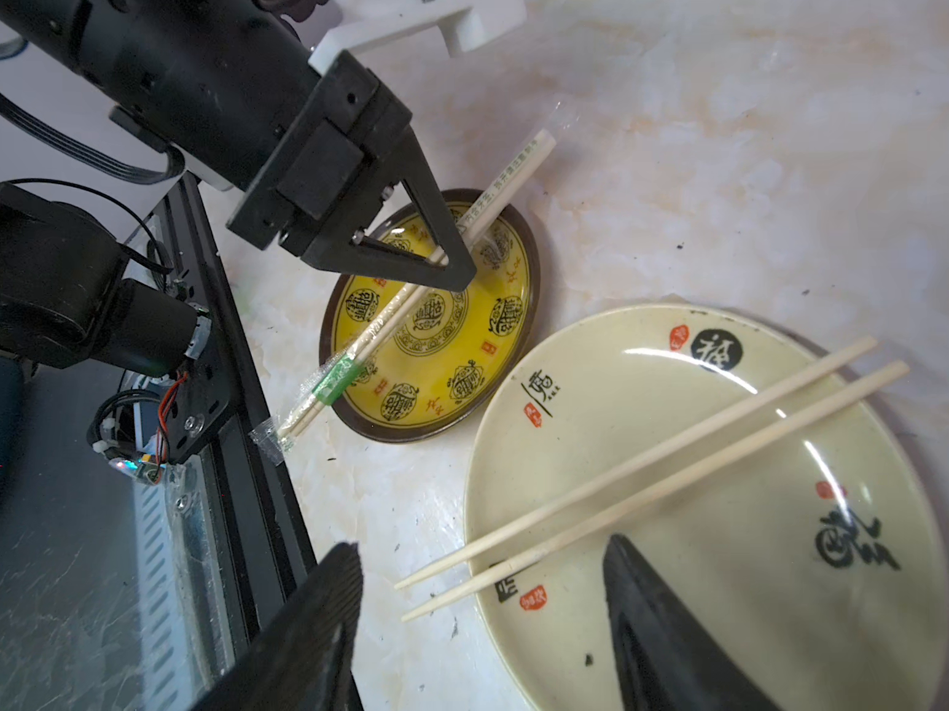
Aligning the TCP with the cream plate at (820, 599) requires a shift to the right.
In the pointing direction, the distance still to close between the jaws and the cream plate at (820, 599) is 2 centimetres.
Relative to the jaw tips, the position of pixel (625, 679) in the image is lower.
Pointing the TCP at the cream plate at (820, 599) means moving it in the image down.
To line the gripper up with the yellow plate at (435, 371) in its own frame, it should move 3 centimetres left and 4 centimetres down.
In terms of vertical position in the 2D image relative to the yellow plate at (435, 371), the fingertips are further down.
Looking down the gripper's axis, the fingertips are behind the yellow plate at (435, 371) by 14 centimetres.
